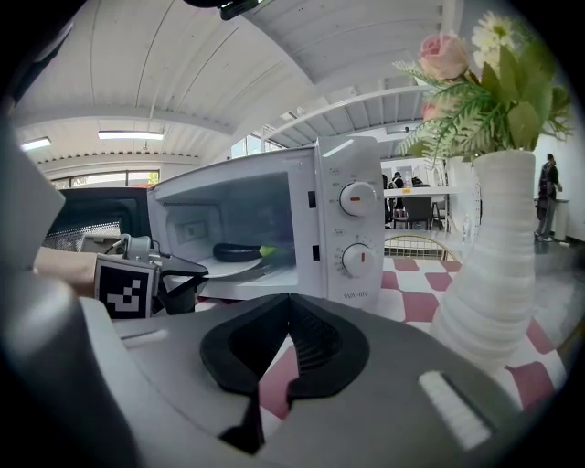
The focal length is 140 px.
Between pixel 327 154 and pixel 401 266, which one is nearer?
pixel 327 154

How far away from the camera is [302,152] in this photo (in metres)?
0.179

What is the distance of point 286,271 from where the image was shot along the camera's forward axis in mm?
257

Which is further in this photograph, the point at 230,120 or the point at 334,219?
the point at 230,120

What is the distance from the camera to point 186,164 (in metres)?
3.153

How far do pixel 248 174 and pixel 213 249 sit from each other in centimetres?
21.8

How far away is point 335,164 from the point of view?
150mm

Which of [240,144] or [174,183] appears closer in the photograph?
[174,183]

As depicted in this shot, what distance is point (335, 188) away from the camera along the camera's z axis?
6.14 inches

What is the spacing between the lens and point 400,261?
329 millimetres

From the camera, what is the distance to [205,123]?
1988 millimetres

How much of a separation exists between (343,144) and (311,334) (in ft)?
0.614

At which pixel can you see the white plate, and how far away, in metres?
[229, 269], 0.246 metres

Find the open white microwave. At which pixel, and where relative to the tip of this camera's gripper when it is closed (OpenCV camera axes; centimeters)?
[351, 229], offset (7.8, -5.1, 5.3)

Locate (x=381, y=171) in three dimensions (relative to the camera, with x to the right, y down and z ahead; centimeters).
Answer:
(10.8, -6.9, 14.4)

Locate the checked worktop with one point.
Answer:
(416, 306)

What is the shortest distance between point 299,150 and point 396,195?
109.4 cm

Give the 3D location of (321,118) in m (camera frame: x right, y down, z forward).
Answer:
(0.289, -1.094, 1.153)

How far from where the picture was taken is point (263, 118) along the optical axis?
208.3 cm

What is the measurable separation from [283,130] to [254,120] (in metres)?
1.418

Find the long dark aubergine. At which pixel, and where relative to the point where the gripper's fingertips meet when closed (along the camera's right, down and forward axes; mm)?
[239,250], offset (-106, -4, 179)
